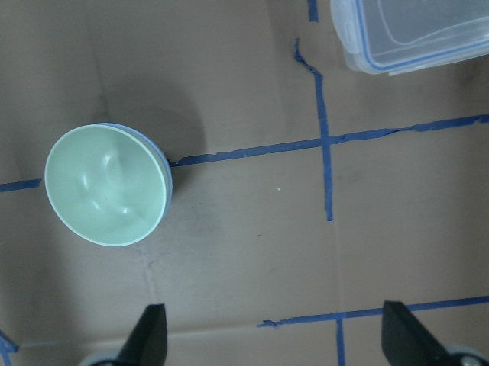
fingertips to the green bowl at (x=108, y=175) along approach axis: 275 mm.
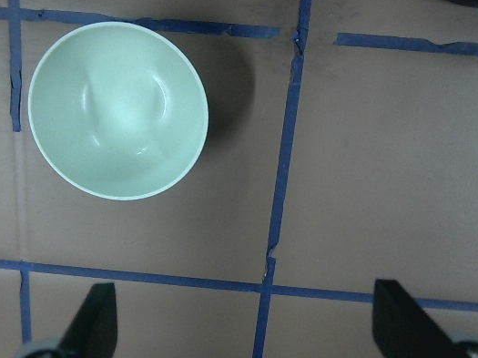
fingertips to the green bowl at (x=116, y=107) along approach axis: 205 mm.
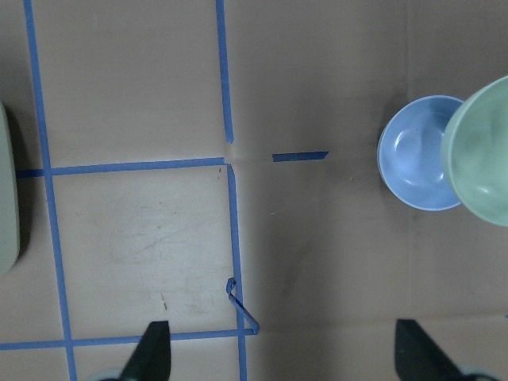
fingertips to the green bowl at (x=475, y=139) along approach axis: 247 mm.
